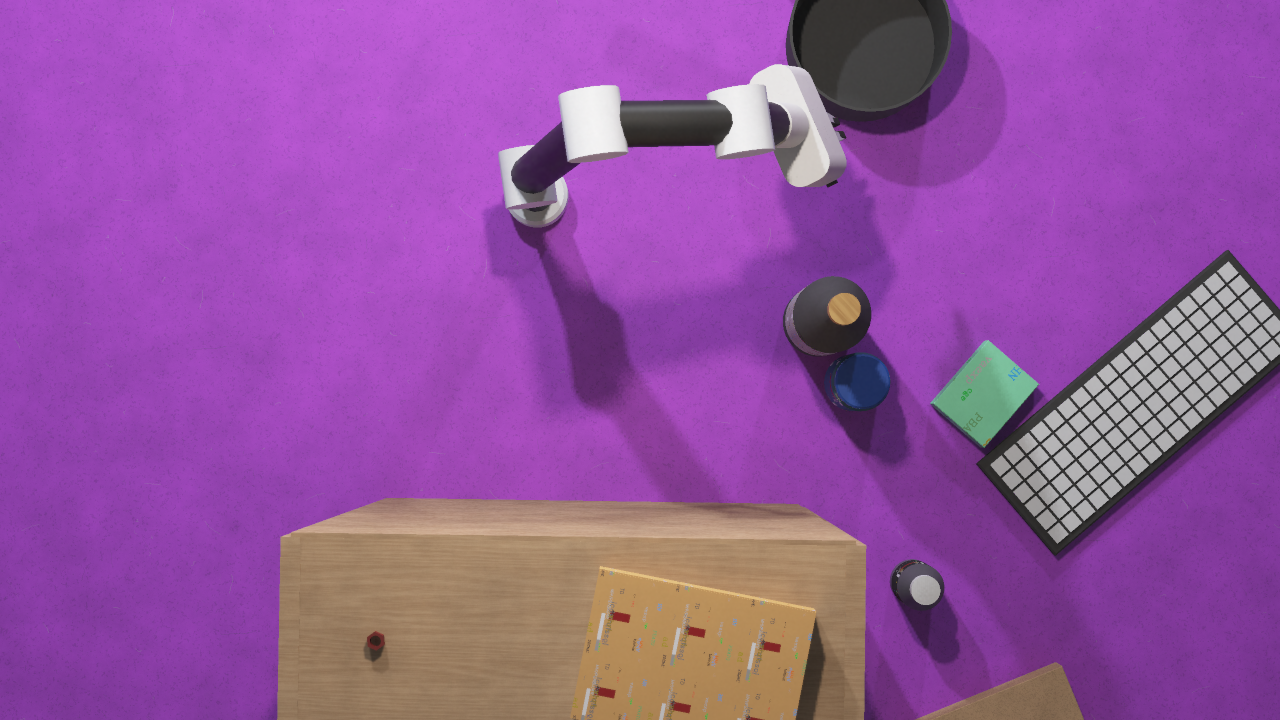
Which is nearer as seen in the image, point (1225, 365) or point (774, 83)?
point (774, 83)

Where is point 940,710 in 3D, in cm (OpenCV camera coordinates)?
(32.4, 37.8, 222.9)

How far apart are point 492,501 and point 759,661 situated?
0.649 meters

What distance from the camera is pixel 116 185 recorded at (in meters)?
2.250

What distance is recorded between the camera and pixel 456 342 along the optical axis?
88.43 inches

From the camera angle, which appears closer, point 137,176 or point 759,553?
point 759,553

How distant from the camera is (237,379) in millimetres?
2245

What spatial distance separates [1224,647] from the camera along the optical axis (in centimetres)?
223.8

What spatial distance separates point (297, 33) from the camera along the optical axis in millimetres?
2254

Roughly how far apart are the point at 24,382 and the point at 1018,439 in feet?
3.543

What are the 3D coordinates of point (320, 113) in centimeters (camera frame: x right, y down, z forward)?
(-34.8, -26.9, 225.2)

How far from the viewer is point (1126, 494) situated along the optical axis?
2.229 meters

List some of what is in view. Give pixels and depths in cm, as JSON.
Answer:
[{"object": "bottle", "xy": [917, 584], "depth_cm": 213.1}, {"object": "jar", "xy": [857, 382], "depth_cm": 213.2}]

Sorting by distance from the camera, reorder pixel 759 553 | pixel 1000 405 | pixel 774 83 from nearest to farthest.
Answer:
pixel 759 553
pixel 774 83
pixel 1000 405

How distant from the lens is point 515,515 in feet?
6.319

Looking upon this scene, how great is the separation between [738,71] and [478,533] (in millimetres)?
789

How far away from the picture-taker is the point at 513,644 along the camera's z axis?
64.12 inches

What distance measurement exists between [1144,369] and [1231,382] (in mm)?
95
